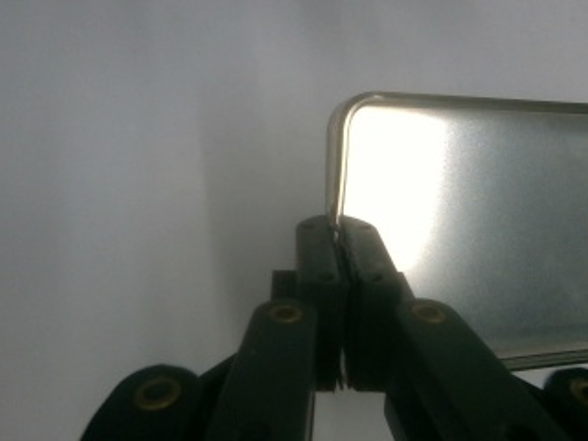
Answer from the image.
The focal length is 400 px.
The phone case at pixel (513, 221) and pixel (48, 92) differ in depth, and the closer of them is the phone case at pixel (513, 221).
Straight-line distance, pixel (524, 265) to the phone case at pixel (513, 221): 0.6 inches.
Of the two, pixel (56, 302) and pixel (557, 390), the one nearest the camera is pixel (557, 390).
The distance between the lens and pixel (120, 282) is 5.5 inches.
